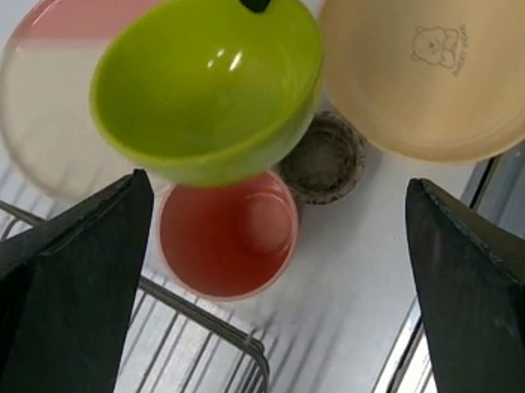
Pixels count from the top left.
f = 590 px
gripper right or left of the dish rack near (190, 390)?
Right
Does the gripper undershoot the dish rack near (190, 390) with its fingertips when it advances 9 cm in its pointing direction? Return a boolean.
False
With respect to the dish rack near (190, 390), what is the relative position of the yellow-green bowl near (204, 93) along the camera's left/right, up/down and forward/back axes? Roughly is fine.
3 cm right, then 23 cm up, then 14 cm back
